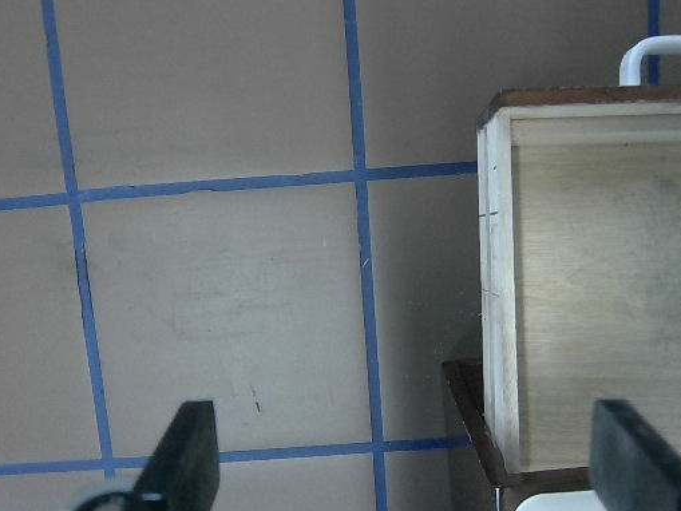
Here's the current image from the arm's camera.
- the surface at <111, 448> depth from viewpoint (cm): 56
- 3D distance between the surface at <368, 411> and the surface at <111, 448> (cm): 23
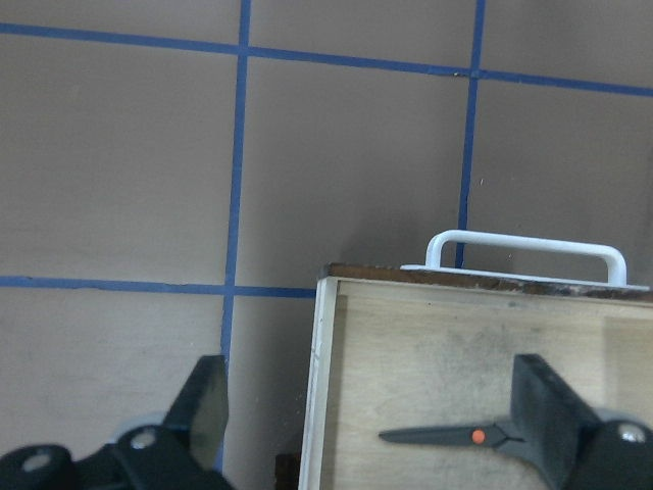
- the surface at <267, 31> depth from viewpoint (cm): 48
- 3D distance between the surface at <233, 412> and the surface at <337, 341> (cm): 17
